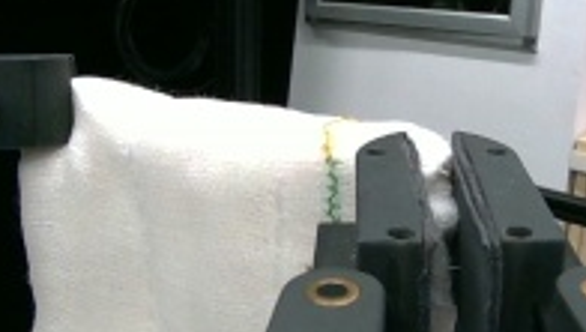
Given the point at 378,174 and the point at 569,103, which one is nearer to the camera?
the point at 378,174

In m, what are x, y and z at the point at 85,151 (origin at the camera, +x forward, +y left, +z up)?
(0.184, 0.055, 0.004)

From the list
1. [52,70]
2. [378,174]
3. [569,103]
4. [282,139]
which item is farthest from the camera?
[569,103]

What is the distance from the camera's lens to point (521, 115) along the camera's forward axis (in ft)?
4.425

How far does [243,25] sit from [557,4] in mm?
669

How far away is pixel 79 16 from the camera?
1.386 meters

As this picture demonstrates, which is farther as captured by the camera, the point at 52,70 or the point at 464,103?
the point at 464,103

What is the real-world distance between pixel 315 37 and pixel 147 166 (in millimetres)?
1576

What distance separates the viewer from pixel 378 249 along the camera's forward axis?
0.254 ft

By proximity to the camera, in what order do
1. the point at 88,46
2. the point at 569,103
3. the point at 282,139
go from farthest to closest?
the point at 88,46 > the point at 569,103 > the point at 282,139

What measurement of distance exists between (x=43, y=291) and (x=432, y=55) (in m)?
1.370

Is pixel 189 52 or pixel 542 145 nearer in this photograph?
pixel 542 145

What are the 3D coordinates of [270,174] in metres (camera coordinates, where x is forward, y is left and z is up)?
(0.152, 0.005, -0.002)

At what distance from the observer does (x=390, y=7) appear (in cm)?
150.3

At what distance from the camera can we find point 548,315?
7.2 cm

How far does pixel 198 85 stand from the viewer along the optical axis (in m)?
1.567

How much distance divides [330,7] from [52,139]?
4.928 ft

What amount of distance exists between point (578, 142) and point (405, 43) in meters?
0.465

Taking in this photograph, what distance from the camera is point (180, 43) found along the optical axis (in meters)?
1.555

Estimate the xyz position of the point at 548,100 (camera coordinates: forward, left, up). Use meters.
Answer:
(1.301, -0.535, 0.138)

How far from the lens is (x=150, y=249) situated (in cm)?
18.1

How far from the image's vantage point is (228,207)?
16.4 centimetres

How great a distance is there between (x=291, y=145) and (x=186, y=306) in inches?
2.27
